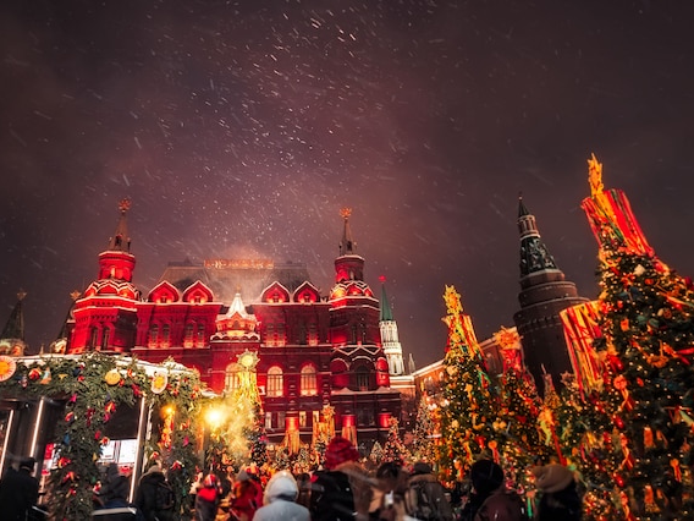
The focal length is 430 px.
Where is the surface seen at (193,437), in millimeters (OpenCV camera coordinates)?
(-4726, 5458, 13295)

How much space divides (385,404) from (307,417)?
746 cm

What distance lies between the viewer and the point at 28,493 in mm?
6928

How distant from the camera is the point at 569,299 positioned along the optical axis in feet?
159

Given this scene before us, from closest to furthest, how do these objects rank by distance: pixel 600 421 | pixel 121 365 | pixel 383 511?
pixel 383 511
pixel 600 421
pixel 121 365

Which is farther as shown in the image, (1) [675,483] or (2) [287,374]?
(2) [287,374]

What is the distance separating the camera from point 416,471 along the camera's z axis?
5550mm

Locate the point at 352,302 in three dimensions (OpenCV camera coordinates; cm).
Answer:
(60, 447, 4484)

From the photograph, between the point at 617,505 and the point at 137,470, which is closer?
the point at 617,505

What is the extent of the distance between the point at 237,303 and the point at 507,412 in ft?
111

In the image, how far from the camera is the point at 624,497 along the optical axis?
20.7 feet

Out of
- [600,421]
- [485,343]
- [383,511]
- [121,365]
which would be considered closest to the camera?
[383,511]

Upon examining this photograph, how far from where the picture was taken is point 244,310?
4253cm

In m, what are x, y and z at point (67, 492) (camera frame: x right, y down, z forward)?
(-5.84, 4.86, 9.11)

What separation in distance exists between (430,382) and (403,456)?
43499 millimetres

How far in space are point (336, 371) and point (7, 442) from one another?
3186cm

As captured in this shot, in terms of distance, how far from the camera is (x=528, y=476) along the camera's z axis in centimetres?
950

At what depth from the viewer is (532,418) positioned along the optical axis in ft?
40.3

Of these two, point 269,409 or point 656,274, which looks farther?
point 269,409

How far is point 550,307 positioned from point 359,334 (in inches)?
901

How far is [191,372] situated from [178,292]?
33.4 m

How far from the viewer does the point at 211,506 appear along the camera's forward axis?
7.27 m

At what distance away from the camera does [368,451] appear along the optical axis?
3863cm
